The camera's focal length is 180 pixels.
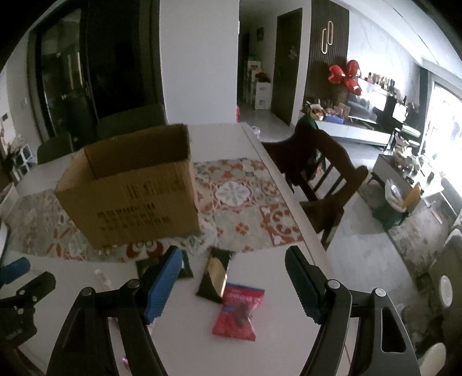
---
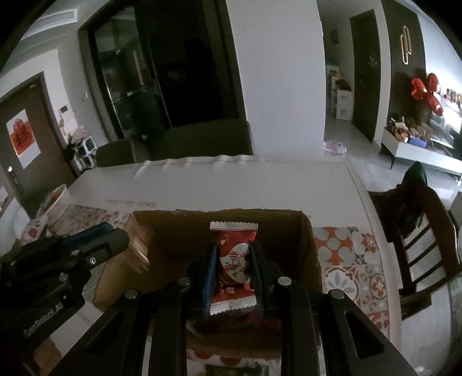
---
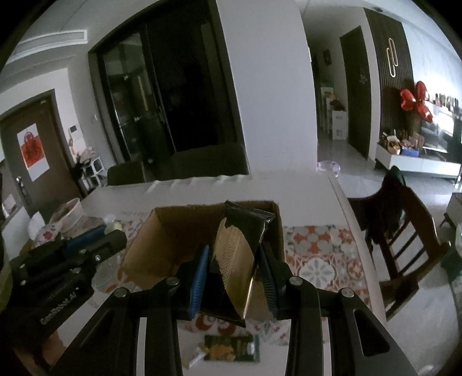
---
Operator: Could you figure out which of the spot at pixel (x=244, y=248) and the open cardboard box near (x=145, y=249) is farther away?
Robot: The open cardboard box near (x=145, y=249).
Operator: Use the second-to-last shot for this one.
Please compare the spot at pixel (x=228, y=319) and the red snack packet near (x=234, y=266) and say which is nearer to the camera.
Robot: The red snack packet near (x=234, y=266).
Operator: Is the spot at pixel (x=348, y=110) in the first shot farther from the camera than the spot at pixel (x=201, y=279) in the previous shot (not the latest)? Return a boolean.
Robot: True
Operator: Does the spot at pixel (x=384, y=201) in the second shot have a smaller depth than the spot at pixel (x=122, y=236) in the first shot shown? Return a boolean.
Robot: False
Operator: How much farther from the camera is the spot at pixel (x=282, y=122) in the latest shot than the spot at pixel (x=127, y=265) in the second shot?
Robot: 102.5 centimetres.
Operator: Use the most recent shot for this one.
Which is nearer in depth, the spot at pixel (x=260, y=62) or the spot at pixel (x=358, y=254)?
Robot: The spot at pixel (x=358, y=254).
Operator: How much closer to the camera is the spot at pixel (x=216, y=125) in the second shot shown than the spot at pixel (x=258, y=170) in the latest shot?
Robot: 89.6 centimetres.
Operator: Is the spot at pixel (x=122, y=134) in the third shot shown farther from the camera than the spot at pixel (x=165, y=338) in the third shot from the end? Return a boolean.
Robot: True
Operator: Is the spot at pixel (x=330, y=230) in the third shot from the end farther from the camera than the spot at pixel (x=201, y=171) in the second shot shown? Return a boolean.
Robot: False
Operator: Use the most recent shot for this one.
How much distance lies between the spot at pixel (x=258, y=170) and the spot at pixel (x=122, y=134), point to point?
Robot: 155.0 centimetres.
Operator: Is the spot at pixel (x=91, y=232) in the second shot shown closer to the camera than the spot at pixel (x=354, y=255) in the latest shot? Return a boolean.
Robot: True
